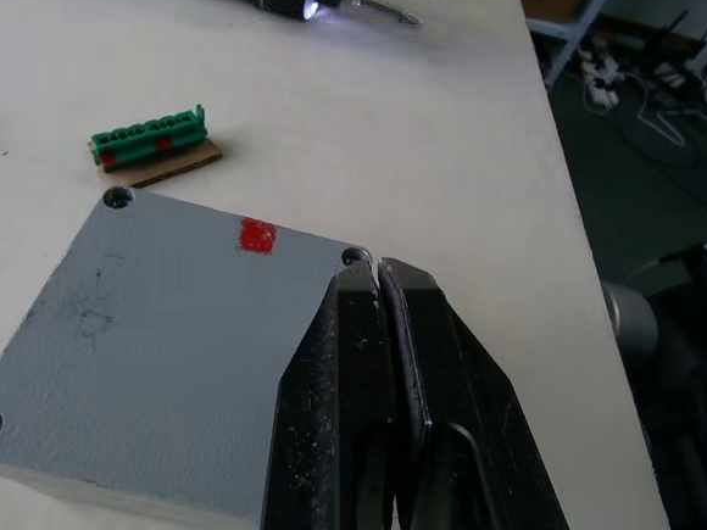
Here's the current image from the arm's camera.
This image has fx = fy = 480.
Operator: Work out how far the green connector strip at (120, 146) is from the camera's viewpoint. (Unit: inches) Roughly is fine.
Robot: 8 in.
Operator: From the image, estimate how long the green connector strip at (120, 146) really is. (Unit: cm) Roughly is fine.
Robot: 5 cm.
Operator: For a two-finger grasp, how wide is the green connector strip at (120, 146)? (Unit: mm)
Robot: 14 mm.
